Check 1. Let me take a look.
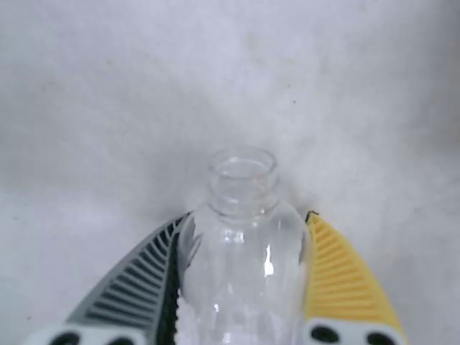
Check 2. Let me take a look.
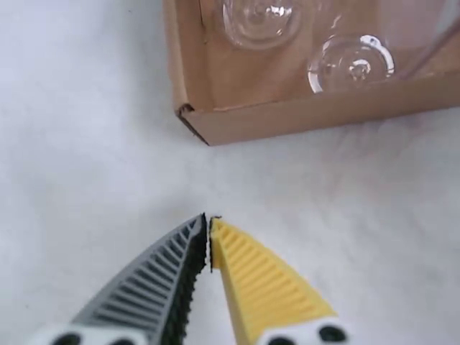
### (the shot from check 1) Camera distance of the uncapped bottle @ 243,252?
roughly 0.103 m

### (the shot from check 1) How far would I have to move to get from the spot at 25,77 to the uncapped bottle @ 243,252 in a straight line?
roughly 0.095 m

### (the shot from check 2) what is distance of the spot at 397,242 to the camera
roughly 0.135 m

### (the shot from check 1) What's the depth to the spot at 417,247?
roughly 0.138 m

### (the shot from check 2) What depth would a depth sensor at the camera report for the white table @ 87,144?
roughly 0.164 m

